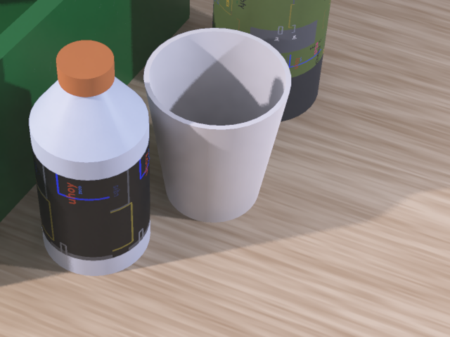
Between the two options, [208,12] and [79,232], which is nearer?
[79,232]

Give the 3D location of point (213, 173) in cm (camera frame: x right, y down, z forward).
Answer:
(-0.7, 0.3, 66.8)

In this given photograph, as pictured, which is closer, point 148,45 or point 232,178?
point 232,178

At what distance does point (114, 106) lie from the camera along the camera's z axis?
1.989 ft

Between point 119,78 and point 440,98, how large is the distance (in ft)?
0.733

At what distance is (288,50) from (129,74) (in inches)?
4.87

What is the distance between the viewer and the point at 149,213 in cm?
68.3

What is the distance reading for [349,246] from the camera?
0.703m

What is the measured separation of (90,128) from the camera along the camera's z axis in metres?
0.602

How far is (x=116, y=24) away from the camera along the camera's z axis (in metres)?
0.739

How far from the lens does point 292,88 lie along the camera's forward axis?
2.470 feet

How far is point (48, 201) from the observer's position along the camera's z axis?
644 millimetres

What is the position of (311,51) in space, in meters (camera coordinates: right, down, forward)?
(0.056, -0.076, 0.739)

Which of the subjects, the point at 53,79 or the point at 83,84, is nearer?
the point at 83,84

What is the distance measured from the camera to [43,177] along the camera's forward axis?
2.070ft

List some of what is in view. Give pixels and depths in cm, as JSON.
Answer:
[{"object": "cup", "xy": [215, 95], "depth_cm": 71.8}]

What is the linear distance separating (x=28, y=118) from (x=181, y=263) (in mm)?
127

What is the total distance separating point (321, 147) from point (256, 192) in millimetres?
70
